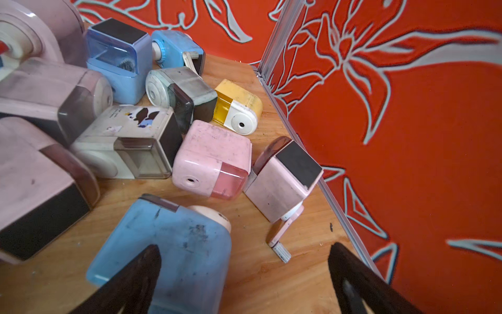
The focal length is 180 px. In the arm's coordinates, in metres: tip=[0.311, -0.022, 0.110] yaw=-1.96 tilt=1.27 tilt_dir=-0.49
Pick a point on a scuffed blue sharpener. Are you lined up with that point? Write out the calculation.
Scuffed blue sharpener: at (175, 43)
Going straight down, the gripper lands at: (229, 272)
Offset right in the image ≈ -0.122 m
Offset up in the image ≈ 0.294 m
Image right, in the arm's axes = (cos(yaw), sin(yaw)) = (cos(-1.96), sin(-1.96)) = (-0.379, -0.925)
Image up, in the arm's axes = (-sin(yaw), cos(yaw)) = (0.925, -0.379)
Move = offset right × image right + offset up × image up = -0.122 × (-0.379, -0.925) + 0.294 × (0.925, -0.379) = (0.318, 0.001) m
New position = tip + move = (0.311, -0.022) + (0.318, 0.001) = (0.629, -0.021) m
Length of the move = √(0.318² + 0.001²) = 0.318 m
Lined up (within 0.02 m)? 0.318 ≥ 0.02, so no
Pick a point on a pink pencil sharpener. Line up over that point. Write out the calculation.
Pink pencil sharpener: at (211, 168)
Going straight down, the gripper lands at: (229, 272)
Offset right in the image ≈ -0.024 m
Offset up in the image ≈ 0.085 m
Image right, in the arm's axes = (cos(yaw), sin(yaw)) = (cos(-1.96), sin(-1.96)) = (-0.379, -0.925)
Image up, in the arm's axes = (-sin(yaw), cos(yaw)) = (0.925, -0.379)
Move = offset right × image right + offset up × image up = -0.024 × (-0.379, -0.925) + 0.085 × (0.925, -0.379) = (0.088, -0.010) m
New position = tip + move = (0.311, -0.022) + (0.088, -0.010) = (0.399, -0.032) m
Length of the move = √(0.088² + (-0.010)²) = 0.089 m
Lined up to begin with (within 0.02 m)? 0.089 ≥ 0.02, so no
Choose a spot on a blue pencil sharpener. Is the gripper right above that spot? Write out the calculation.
Blue pencil sharpener: at (119, 45)
Going straight down, the gripper lands at: (229, 272)
Offset right in the image ≈ -0.156 m
Offset up in the image ≈ 0.192 m
Image right, in the arm's axes = (cos(yaw), sin(yaw)) = (cos(-1.96), sin(-1.96)) = (-0.379, -0.925)
Image up, in the arm's axes = (-sin(yaw), cos(yaw)) = (0.925, -0.379)
Move = offset right × image right + offset up × image up = -0.156 × (-0.379, -0.925) + 0.192 × (0.925, -0.379) = (0.237, 0.072) m
New position = tip + move = (0.311, -0.022) + (0.237, 0.072) = (0.548, 0.050) m
Length of the move = √(0.237² + 0.072²) = 0.248 m
Lined up (within 0.02 m)? 0.248 ≥ 0.02, so no
